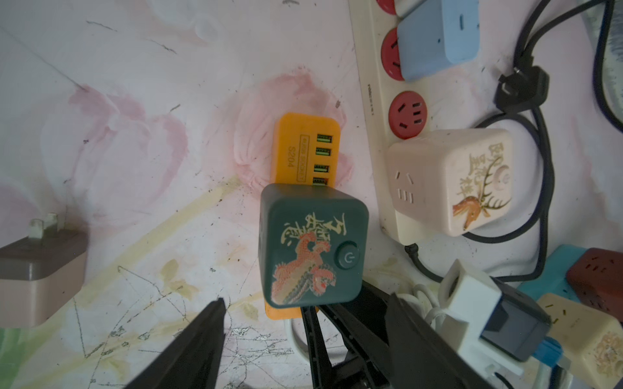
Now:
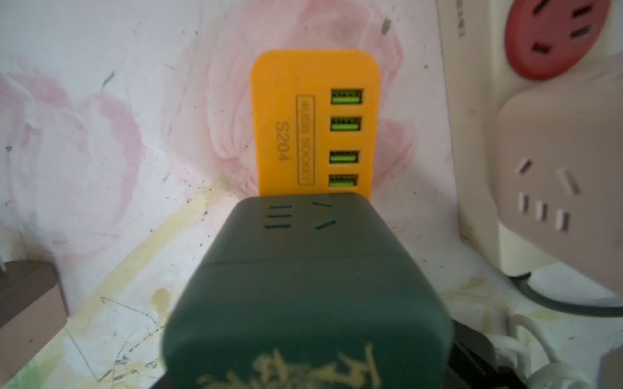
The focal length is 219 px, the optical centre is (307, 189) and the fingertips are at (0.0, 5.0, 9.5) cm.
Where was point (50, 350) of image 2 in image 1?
[49, 321]
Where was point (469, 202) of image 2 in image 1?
[382, 202]
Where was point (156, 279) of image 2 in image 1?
[170, 251]
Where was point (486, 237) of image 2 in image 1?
[391, 221]
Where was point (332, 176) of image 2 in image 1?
[314, 178]
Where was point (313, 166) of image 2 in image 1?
[305, 171]
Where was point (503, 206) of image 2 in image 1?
[393, 197]
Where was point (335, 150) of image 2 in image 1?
[317, 164]
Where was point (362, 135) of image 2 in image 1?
[331, 158]
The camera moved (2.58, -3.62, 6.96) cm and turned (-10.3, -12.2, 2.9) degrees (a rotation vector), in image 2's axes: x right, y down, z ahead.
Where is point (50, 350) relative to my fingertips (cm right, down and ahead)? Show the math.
Same point in image 1: (49, 321)
Lens distortion: small
Without the rotation = (49, 321) rotated by (10.3, 12.2, -2.9) degrees = (157, 263)
Disparity in x = 157 - 50 = 107 px
Pixels from centre = 157 - 307 = -150 px
Depth = (focal length * move right - pixels from centre * move ahead) / disparity = (219 * 2.58 - (-150) * 6.96) / 107 = (565.02 - (-1044)) / 107 = 1609.02 / 107 = 15.0 cm
Right of the camera ≈ -17.7 cm
Down from the camera ≈ 10.4 cm
Offset = (right, down, depth) - fingertips = (-17.7, 10.4, 15.0) - (0.0, 5.0, 9.5) = (-17.7, 5.4, 5.5) cm
Between the fingers? no
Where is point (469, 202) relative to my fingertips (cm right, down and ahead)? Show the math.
Same point in image 1: (382, 202)
Lens distortion: small
Without the rotation = (382, 202) rotated by (10.3, 12.2, -2.9) degrees = (440, 156)
Disparity in y = 156 - 202 = -46 px
Pixels from centre = 156 - 189 = -33 px
Depth = (focal length * move down - pixels from centre * move ahead) / disparity = (219 * (-3.62) - (-33) * 6.96) / (-46) = (-792.78 - (-229.68)) / (-46) = -563.1 / (-46) = 12.2 cm
Right of the camera = (x - centre x) * depth / focal length = (469 - 307) * 12.2 / 219 = 9.0 cm
Down from the camera = (y - centre y) * depth / focal length = (202 - 189) * 12.2 / 219 = 0.7 cm
Offset = (right, down, depth) - fingertips = (9.0, 0.7, 12.2) - (0.0, 5.0, 9.5) = (9.0, -4.3, 2.7) cm
Between the fingers? no
